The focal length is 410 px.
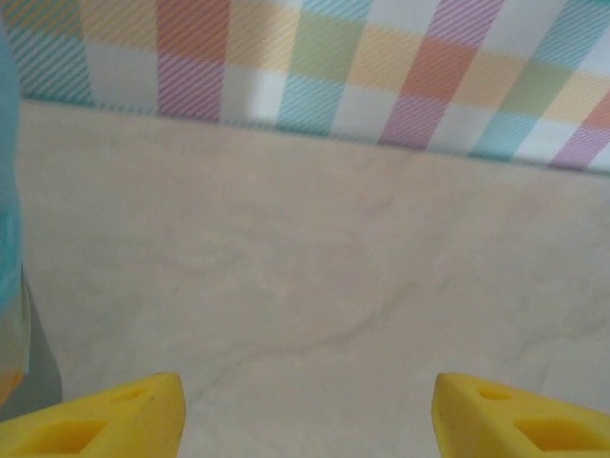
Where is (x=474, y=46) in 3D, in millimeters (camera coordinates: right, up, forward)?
(243, 260, 592)

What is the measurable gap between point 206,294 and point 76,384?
0.135 meters

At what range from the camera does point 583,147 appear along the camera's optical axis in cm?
76.2

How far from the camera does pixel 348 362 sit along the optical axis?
15.69 inches

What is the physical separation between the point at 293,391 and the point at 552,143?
66.4cm

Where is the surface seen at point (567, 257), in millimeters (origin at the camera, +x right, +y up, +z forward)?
(380, -41, 592)

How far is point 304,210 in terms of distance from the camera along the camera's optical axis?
20.69 inches

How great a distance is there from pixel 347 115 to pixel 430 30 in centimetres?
16.4

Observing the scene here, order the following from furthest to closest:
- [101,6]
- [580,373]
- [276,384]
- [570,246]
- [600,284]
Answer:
1. [570,246]
2. [600,284]
3. [101,6]
4. [580,373]
5. [276,384]

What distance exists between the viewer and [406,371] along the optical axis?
0.407 meters

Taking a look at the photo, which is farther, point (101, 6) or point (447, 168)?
point (447, 168)

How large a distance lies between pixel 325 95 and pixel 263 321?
1.207 feet

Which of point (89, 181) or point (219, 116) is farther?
point (219, 116)

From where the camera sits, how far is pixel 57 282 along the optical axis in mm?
381

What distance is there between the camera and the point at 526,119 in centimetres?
69.8

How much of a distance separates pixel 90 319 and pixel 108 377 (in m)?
0.059

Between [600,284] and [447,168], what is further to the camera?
[447,168]

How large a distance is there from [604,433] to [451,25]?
60.8 cm

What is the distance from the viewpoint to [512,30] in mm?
578

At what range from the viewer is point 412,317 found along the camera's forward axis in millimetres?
453

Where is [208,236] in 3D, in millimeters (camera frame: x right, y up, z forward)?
(-107, -8, 461)

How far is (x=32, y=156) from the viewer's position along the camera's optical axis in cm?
47.7

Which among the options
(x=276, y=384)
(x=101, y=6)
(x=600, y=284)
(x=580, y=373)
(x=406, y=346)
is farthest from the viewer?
(x=600, y=284)
